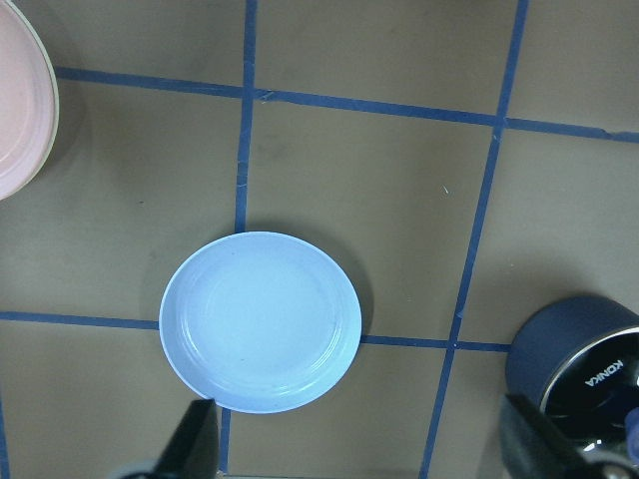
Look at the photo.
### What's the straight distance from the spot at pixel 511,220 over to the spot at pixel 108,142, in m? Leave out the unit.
0.40

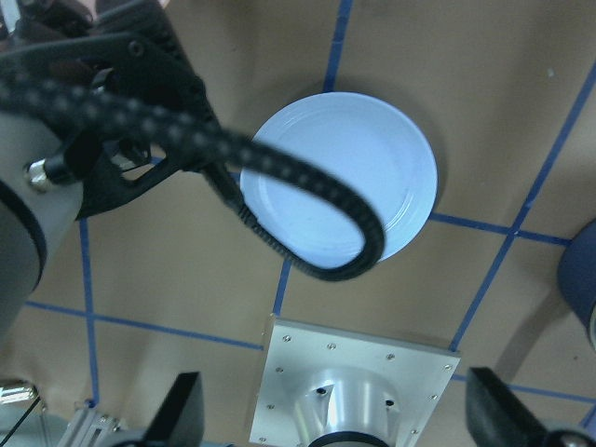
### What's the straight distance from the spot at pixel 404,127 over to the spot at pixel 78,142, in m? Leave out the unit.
0.31

